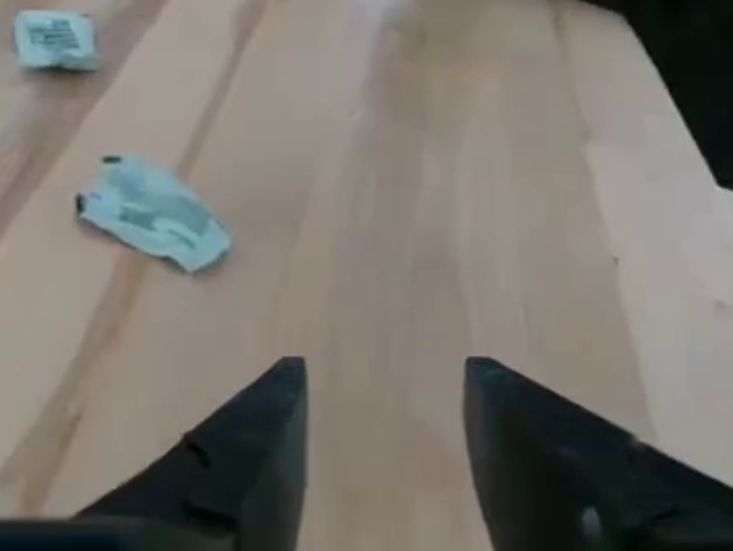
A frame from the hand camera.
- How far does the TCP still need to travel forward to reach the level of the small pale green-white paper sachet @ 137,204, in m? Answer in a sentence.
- Measured along the approach axis, the fingertips are short of the small pale green-white paper sachet @ 137,204 by 0.132 metres.
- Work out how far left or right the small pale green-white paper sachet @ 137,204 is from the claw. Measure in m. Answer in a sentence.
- To be in line with the small pale green-white paper sachet @ 137,204, the fingertips should slide 0.074 metres to the left.
